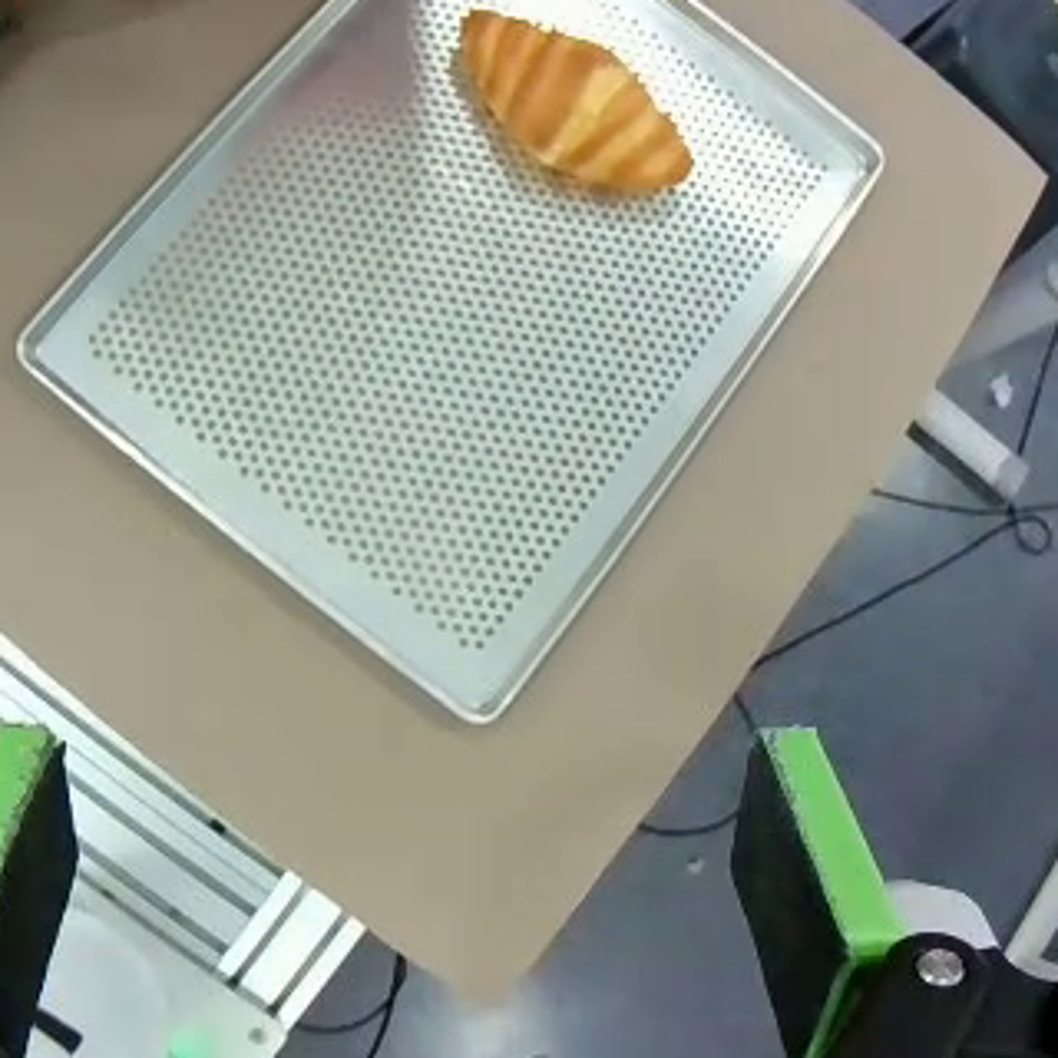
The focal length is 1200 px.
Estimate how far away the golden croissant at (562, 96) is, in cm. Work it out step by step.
Physical size ≈ 13.9 cm
Edge pixels: (476, 10), (656, 190)
Apparent size = sqrt((656 - 476)^2 + (190 - 10)^2) = 255 px
Distance from the camera = focal length * physical size / apparent size = 1200 * 13.9 / 255 = 65.4 cm
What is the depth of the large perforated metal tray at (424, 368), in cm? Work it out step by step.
Physical size ≈ 31.0 cm
Edge pixels: (242, 90), (690, 451)
Apparent size = sqrt((690 - 242)^2 + (451 - 90)^2) = 575 px
Distance from the camera = focal length * physical size / apparent size = 1200 * 31.0 / 575 = 64.7 cm
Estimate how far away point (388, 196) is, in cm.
63.4
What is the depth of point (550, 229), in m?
0.64
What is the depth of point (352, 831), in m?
0.57
